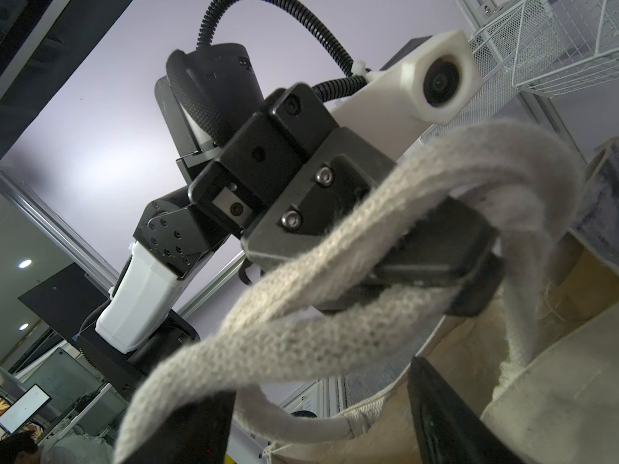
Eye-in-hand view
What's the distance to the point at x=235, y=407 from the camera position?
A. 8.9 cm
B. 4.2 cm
A
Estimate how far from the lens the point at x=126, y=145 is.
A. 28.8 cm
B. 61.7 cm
B
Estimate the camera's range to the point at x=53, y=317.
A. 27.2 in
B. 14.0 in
A
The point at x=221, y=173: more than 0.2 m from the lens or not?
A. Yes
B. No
B
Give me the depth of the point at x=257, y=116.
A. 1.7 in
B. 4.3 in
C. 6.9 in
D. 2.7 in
B
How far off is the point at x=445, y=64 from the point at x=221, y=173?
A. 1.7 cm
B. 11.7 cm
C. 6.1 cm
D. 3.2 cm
B
